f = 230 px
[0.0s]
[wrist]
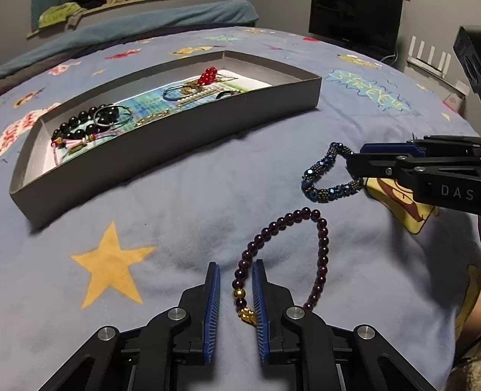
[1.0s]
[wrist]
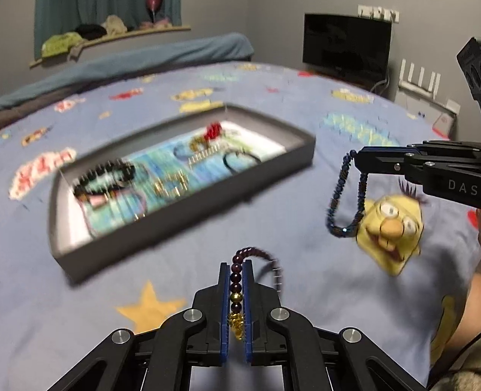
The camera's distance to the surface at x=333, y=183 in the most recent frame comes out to 249 mm.
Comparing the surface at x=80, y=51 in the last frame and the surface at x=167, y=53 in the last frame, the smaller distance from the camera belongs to the surface at x=167, y=53 in the last frame.
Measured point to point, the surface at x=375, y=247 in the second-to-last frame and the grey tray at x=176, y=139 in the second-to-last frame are 154 mm apart.
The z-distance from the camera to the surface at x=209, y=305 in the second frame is 85 mm.
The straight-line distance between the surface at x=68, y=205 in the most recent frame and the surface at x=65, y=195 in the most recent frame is 21 mm.
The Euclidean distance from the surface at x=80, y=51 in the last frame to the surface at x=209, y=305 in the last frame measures 2417 mm.
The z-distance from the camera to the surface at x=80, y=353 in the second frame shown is 105 mm.
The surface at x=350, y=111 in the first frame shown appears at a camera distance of 242 mm.
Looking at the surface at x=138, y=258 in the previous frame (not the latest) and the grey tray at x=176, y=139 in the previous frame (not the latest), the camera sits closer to the surface at x=138, y=258 in the previous frame (not the latest).
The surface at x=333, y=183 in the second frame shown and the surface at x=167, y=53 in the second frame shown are 1175 mm apart.
